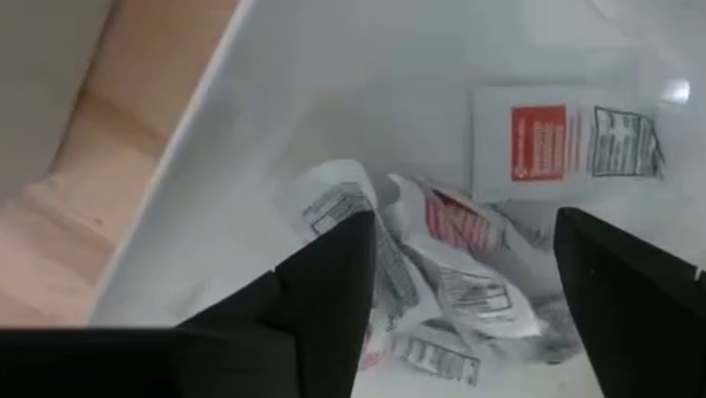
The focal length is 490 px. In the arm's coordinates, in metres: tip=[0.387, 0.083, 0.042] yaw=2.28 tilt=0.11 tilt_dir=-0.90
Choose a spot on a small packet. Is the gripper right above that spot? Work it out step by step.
Small packet: pixel (561, 135)
Going straight down, the gripper lands at: (468, 164)
Offset right in the image ≈ 0.025 m
Offset up in the image ≈ 0.010 m
Image right, in the arm's axes = (cos(yaw), sin(yaw)) = (cos(2.28), sin(2.28)) = (-0.651, 0.759)
Image up, in the arm's axes = (-sin(yaw), cos(yaw)) = (-0.759, -0.651)
Move = offset right × image right + offset up × image up = 0.025 × (-0.651, 0.759) + 0.010 × (-0.759, -0.651) = (-0.024, 0.012) m
Goal = tip + move = (0.387, 0.083) + (-0.024, 0.012) = (0.363, 0.095) m
Distance to move = √((-0.024)² + 0.012²) = 0.027 m
Lined up (within 0.02 m)? 0.027 ≥ 0.02, so no
